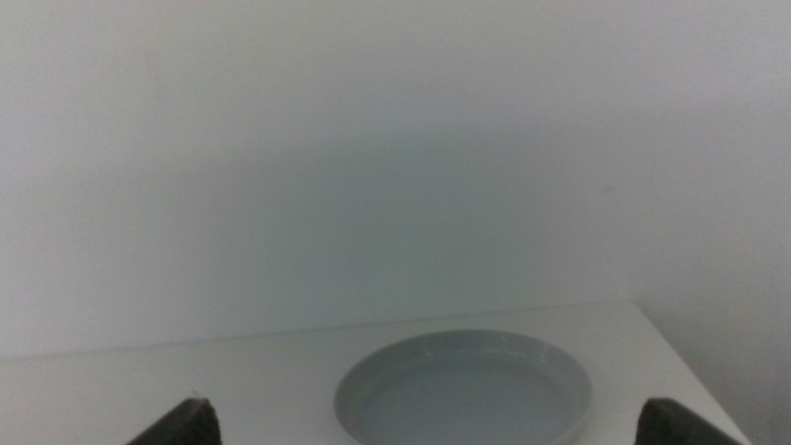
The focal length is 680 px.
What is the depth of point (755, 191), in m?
0.612
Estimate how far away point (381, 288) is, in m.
0.646
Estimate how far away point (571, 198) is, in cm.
61.5
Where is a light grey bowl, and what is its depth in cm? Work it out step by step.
Location: (465, 403)
Opposite edges: (334, 407), (591, 407)
Size in pixels = 591 - 334 = 257 px
True size ≈ 18.1 cm
Depth = focal length × true size / size in pixels = 680 × 18.1 / 257 = 47.9 cm
